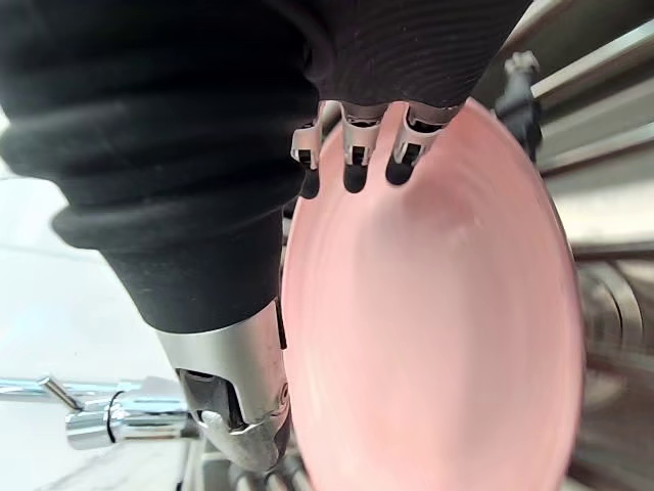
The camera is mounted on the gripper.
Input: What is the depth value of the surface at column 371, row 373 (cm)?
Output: 18.6 centimeters
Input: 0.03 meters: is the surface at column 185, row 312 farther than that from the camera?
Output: Yes
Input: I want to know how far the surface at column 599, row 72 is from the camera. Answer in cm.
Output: 9.3 centimeters
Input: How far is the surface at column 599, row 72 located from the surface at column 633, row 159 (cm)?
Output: 2.9 centimeters
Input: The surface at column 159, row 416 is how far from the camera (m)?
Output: 0.273 meters
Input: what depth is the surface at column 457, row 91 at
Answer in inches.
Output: 3.3 inches
